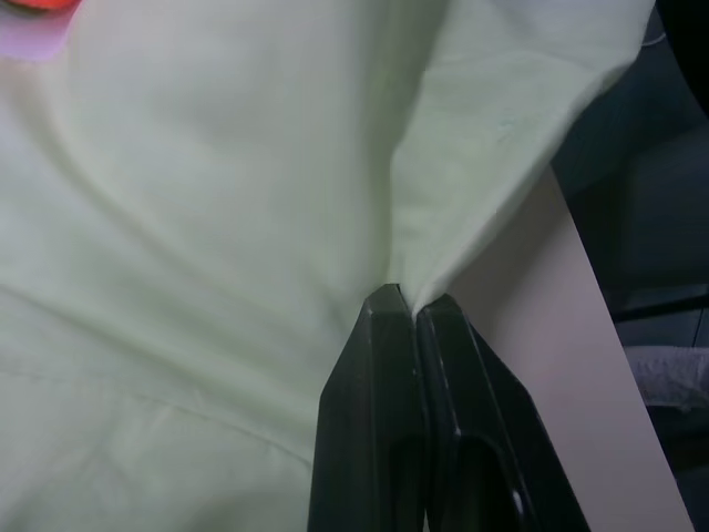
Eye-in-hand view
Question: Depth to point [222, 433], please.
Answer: 9.3 cm

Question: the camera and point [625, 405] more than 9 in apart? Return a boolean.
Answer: False

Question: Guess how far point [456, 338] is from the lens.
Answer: 7.1 cm

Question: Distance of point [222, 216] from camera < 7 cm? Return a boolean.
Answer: False

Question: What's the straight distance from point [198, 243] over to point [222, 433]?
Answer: 4.3 cm

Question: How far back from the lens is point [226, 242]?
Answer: 10.1 cm

